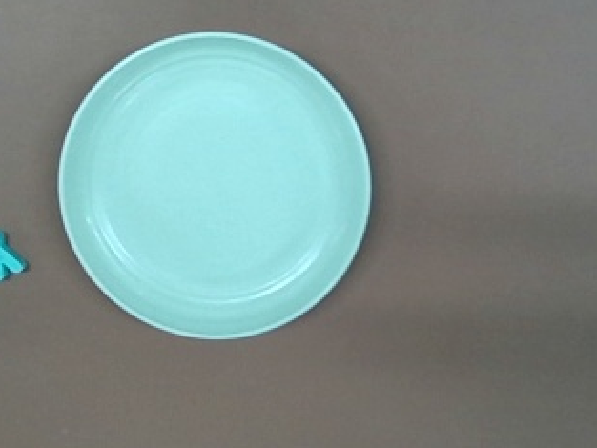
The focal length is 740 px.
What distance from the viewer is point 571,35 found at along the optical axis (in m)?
0.48

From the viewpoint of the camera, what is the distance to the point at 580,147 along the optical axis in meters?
0.49

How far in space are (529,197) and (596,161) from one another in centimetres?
4.9

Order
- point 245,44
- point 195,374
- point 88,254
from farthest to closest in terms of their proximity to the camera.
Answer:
point 195,374, point 88,254, point 245,44

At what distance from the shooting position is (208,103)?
47.3cm

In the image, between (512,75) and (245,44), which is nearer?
(245,44)

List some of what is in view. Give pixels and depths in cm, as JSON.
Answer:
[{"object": "green plate", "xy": [212, 183], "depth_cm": 48.6}]

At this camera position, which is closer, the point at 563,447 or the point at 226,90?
the point at 226,90

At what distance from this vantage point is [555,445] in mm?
543

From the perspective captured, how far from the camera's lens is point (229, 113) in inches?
18.68

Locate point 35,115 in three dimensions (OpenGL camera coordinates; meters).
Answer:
(-0.175, 0.072, -0.477)

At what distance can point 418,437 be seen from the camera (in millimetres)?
539

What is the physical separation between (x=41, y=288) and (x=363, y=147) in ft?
0.80

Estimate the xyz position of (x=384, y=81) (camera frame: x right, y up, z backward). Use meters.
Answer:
(0.055, 0.093, -0.479)

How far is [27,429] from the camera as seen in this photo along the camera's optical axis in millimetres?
531

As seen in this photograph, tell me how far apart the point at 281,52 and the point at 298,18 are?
0.04m

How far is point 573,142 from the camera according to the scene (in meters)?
0.49

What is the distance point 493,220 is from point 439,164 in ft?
0.17
